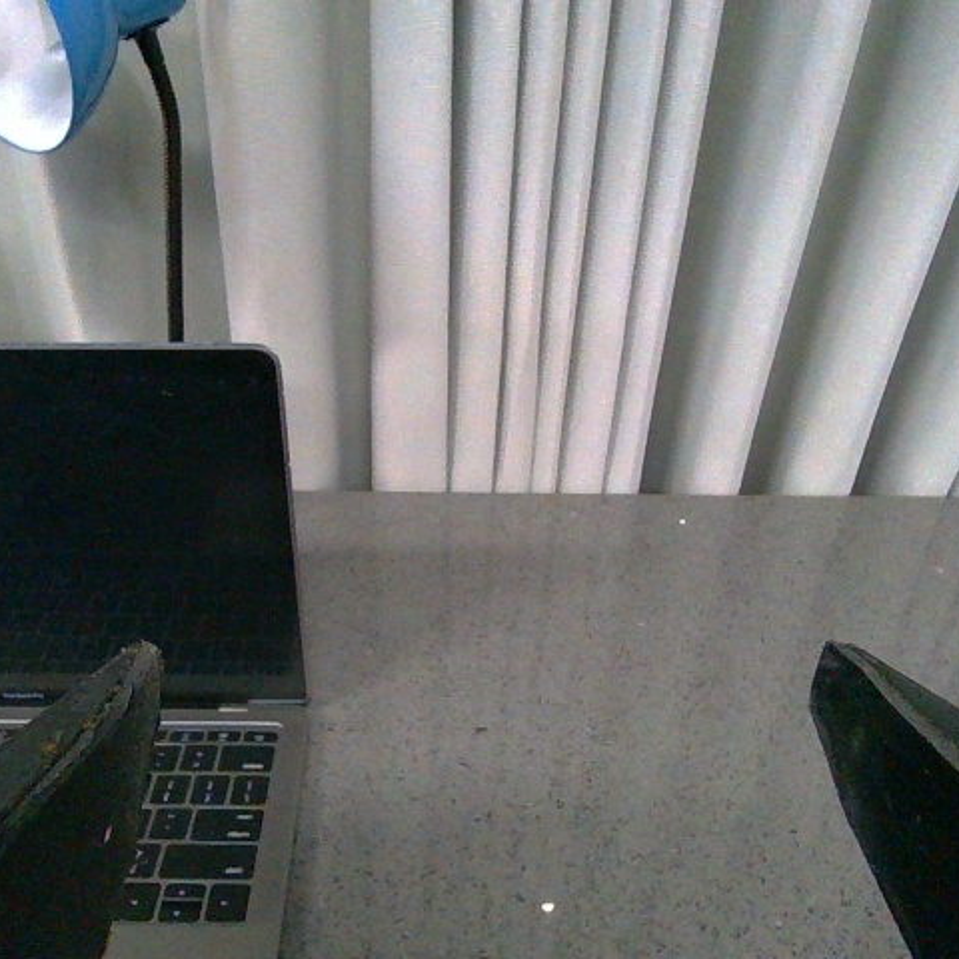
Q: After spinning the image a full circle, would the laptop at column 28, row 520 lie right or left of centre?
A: left
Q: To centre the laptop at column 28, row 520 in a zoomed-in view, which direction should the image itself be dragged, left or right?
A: right
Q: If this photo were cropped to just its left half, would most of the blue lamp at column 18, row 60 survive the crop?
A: yes
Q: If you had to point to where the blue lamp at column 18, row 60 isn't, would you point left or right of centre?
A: right
